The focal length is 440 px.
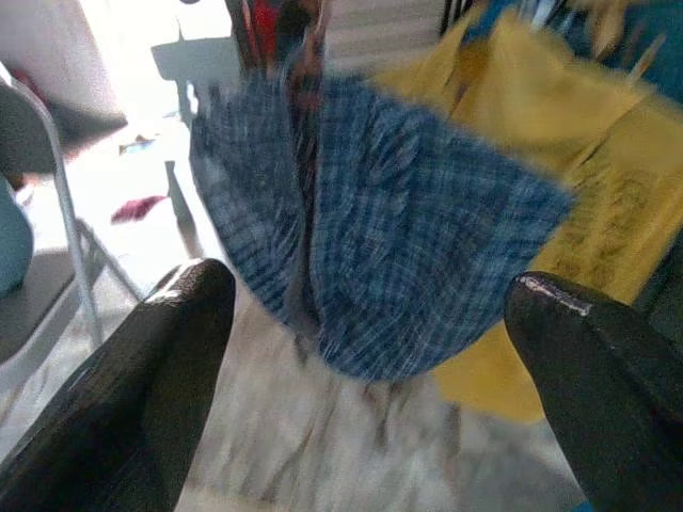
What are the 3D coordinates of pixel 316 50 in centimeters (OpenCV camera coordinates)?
(-2.3, -16.6, 34.7)

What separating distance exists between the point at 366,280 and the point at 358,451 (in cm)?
51.7

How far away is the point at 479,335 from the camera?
45.2cm

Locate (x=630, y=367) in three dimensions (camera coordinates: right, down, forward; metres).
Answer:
(0.042, 0.016, 0.062)

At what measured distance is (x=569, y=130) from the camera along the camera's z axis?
371mm

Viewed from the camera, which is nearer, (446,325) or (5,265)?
(446,325)

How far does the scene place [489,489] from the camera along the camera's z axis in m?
0.78

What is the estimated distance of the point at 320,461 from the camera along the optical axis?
32.82 inches

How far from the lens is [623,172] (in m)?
0.38

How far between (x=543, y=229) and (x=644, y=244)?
0.11m

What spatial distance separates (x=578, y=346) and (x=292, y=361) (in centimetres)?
99.3

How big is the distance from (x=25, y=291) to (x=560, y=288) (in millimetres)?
863

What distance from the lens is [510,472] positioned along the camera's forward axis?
2.614 ft

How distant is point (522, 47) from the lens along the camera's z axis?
0.35 m

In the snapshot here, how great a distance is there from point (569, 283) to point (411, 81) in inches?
14.28

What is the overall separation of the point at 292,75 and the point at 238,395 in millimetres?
781

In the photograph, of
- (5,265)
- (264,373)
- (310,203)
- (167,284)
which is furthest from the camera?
(264,373)

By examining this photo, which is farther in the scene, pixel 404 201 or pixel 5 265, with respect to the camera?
pixel 5 265

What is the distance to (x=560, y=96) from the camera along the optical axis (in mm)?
363

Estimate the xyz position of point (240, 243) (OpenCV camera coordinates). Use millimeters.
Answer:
(-130, -15, 536)

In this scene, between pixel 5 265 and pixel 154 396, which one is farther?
pixel 5 265

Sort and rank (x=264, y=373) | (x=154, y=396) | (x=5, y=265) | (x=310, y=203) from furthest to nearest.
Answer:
(x=264, y=373), (x=5, y=265), (x=310, y=203), (x=154, y=396)

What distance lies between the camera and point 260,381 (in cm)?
98.9
